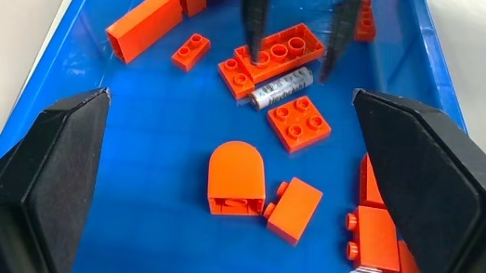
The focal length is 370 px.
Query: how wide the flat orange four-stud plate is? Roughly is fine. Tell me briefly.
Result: Around 28 millimeters across.
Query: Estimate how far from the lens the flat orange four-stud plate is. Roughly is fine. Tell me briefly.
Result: Depth: 223 millimeters.
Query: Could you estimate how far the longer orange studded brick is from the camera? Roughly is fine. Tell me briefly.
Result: About 248 millimeters.
